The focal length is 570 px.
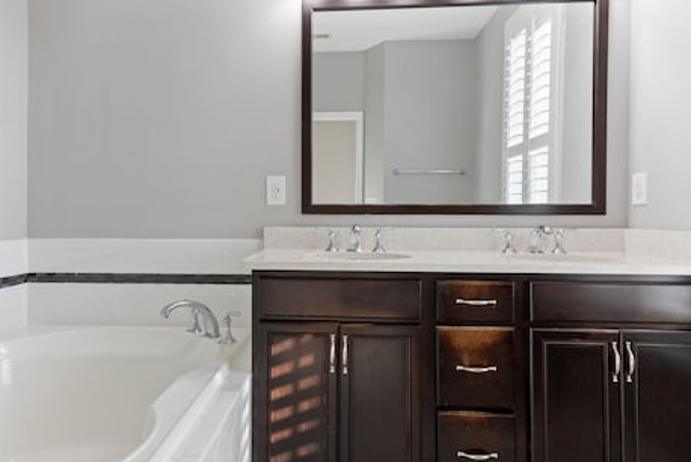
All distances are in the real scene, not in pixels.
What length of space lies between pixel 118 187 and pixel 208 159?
424mm

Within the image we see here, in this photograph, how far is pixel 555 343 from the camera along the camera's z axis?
6.44 ft

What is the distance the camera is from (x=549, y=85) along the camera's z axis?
2.44 metres

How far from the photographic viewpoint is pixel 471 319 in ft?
6.47

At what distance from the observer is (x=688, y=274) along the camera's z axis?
1.93 meters

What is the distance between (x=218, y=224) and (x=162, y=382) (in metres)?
0.71

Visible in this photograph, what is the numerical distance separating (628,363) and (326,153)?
1.36 meters

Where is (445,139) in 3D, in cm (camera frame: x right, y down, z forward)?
(42, -39, 246)

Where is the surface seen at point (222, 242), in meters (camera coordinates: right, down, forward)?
(-0.54, 0.05, 2.46)

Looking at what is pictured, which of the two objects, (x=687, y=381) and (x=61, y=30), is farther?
(x=61, y=30)

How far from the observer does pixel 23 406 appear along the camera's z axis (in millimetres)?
2004

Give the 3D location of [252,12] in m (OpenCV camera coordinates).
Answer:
(-0.40, -0.94, 2.45)

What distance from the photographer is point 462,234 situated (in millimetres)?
2444

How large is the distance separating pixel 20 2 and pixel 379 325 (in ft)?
6.80

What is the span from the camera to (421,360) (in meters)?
1.97

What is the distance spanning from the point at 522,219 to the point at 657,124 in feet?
1.97

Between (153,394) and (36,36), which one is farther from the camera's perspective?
(36,36)

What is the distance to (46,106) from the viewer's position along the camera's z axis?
2463mm

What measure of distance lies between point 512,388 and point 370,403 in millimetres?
476

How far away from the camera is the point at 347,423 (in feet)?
6.46

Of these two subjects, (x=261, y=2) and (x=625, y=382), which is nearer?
(x=625, y=382)
